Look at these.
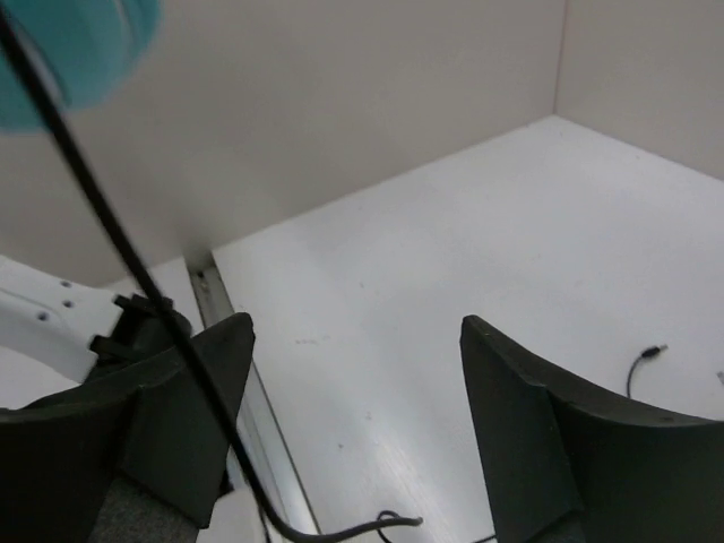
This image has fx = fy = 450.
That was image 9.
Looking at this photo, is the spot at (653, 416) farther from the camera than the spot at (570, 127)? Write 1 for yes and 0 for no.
0
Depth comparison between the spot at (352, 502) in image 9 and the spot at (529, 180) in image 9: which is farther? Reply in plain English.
Of the pair the spot at (352, 502) in image 9 and the spot at (529, 180) in image 9, the one farther out is the spot at (529, 180) in image 9.
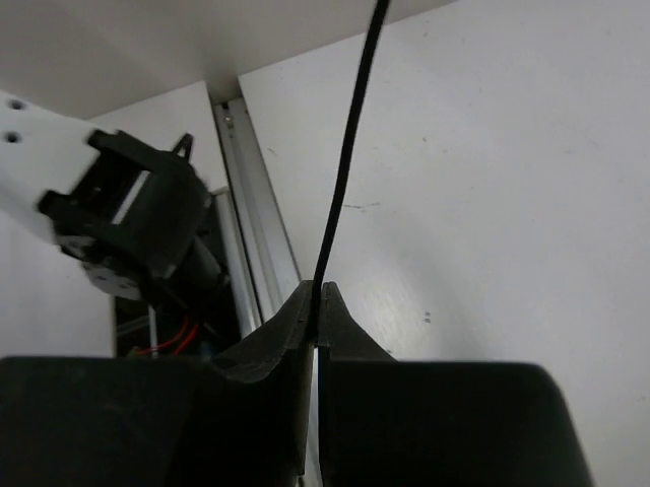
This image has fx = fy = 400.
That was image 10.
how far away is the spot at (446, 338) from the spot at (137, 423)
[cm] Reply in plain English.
The Euclidean distance from the spot at (137, 423) to the spot at (446, 338) measures 28.6 cm.
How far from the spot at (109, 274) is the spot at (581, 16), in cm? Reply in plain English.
The spot at (581, 16) and the spot at (109, 274) are 55.9 cm apart.
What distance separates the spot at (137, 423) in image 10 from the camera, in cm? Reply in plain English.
The spot at (137, 423) in image 10 lies at roughly 3.0 cm from the camera.
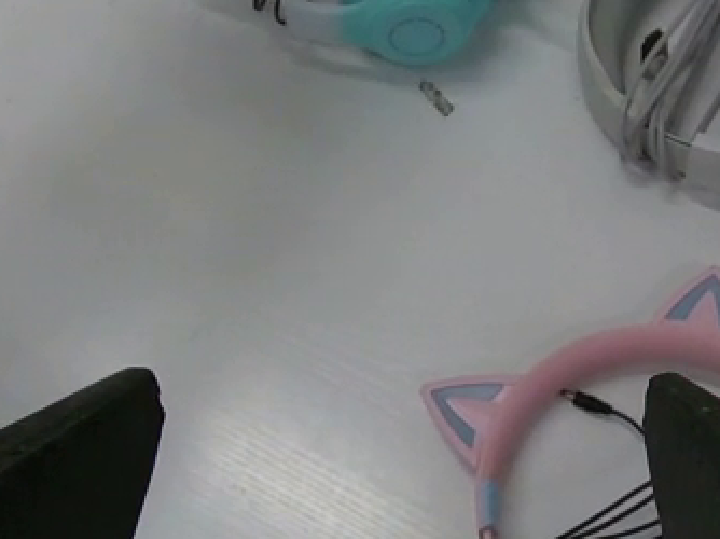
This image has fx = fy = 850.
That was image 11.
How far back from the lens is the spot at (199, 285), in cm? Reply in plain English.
The spot at (199, 285) appears at a camera distance of 49.4 cm.
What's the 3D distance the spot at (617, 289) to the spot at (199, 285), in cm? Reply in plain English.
In the real scene, the spot at (617, 289) and the spot at (199, 285) are separated by 23.7 cm, point to point.
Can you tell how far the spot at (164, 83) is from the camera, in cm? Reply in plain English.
The range from the camera to the spot at (164, 83) is 56.0 cm.
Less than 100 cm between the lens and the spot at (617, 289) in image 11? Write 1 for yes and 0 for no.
1
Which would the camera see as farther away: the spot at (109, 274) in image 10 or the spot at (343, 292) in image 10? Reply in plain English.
Comparing how far the spot at (109, 274) in image 10 and the spot at (343, 292) in image 10 are from the camera, the farther is the spot at (343, 292) in image 10.
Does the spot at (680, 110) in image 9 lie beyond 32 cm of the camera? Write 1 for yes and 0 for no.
1
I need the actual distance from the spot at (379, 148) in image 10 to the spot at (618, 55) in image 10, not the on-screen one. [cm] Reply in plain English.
Straight-line distance, the spot at (379, 148) in image 10 to the spot at (618, 55) in image 10: 27.8 cm.
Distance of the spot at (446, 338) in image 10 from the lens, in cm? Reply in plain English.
From where the picture was taken, the spot at (446, 338) in image 10 is about 29.3 cm away.
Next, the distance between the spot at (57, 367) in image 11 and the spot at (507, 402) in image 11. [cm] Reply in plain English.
The Euclidean distance from the spot at (57, 367) in image 11 to the spot at (507, 402) in image 11 measures 25.0 cm.
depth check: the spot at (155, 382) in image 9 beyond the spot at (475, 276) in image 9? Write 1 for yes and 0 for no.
0
